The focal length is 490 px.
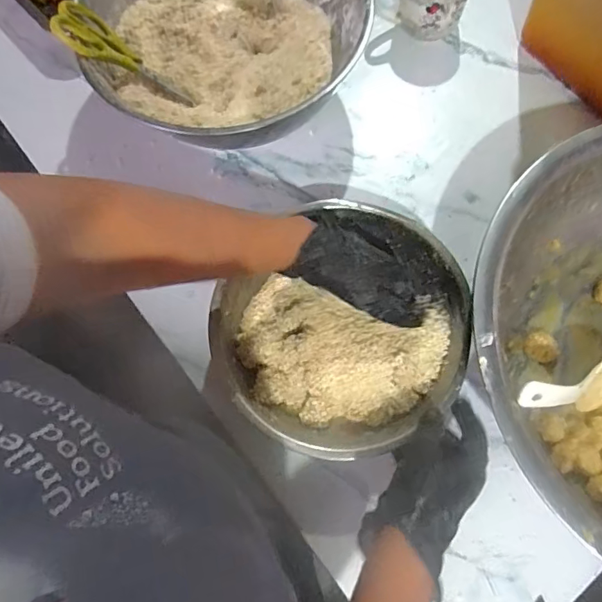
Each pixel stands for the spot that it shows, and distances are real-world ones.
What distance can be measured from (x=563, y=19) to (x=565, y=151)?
249mm

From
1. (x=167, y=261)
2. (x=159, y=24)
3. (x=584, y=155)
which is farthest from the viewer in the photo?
(x=159, y=24)

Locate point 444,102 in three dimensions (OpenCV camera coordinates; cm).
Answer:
(18.3, -25.1, 60.0)

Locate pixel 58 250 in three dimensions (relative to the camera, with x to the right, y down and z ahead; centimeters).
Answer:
(-15.0, -3.2, 31.1)

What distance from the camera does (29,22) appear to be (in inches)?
26.26

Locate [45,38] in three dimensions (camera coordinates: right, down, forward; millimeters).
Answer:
(-340, -350, 665)

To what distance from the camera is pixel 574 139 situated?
0.430 metres

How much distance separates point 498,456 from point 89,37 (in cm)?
59.1

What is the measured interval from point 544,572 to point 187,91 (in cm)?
62.2

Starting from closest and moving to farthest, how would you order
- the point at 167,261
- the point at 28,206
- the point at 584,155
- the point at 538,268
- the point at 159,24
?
the point at 28,206
the point at 167,261
the point at 584,155
the point at 538,268
the point at 159,24

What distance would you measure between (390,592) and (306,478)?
0.603 ft

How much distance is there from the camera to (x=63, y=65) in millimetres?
647

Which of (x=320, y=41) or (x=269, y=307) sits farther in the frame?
(x=320, y=41)

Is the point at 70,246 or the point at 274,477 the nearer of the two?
the point at 70,246

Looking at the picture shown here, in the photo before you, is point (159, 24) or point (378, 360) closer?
point (378, 360)

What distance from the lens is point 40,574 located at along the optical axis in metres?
0.164

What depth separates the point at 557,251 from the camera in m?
0.513

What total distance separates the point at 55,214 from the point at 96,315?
0.723 feet

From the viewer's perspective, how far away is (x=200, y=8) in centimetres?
58.3

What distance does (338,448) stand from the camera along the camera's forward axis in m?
0.427

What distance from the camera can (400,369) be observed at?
446 millimetres

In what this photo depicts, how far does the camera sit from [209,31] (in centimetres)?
57.5

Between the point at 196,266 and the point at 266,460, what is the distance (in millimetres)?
225
